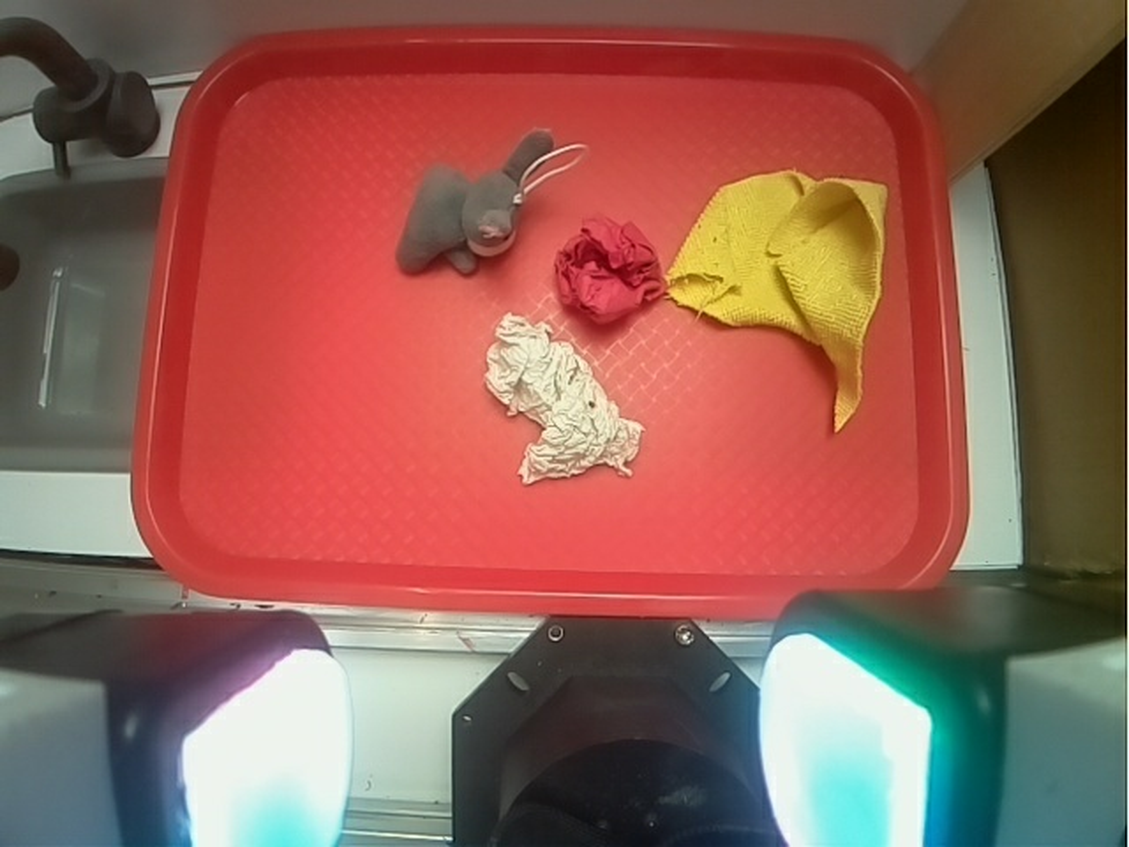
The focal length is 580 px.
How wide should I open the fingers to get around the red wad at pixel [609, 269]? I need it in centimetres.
Looks like 5.0 cm.
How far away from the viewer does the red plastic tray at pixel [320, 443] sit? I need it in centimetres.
Roughly 29.6 cm.
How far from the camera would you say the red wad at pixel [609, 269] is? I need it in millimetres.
I'd estimate 271 mm.
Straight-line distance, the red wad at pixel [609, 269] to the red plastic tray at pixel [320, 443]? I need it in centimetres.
It comes to 16.8 cm.
